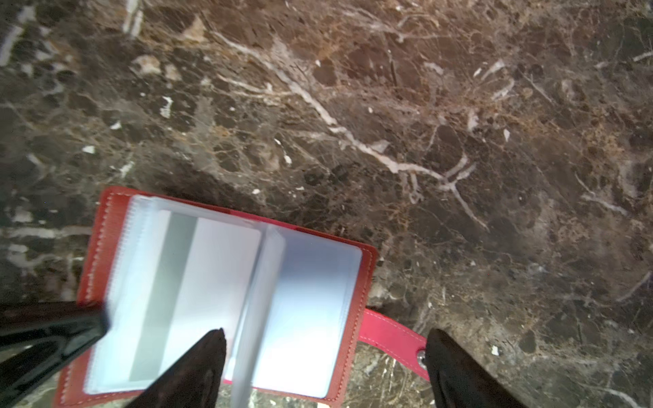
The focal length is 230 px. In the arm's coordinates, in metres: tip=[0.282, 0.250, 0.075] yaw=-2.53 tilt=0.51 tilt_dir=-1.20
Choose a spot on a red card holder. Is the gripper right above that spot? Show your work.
Red card holder: at (71, 395)
Going straight down, the gripper lands at: (313, 295)
Offset right in the image ≈ -0.122 m
Offset up in the image ≈ -0.037 m
Image right, in the arm's axes = (cos(yaw), sin(yaw)) = (cos(-2.53), sin(-2.53)) = (-0.819, -0.574)
Image up, in the arm's axes = (-sin(yaw), cos(yaw)) = (0.574, -0.819)
Move = offset right × image right + offset up × image up = -0.122 × (-0.819, -0.574) + (-0.037) × (0.574, -0.819) = (0.079, 0.100) m
New position = tip + move = (0.282, 0.250) + (0.079, 0.100) = (0.361, 0.350) m
Distance to move = √(0.079² + 0.100²) = 0.127 m
Lined up (within 0.02 m)? 0.127 ≥ 0.02, so no
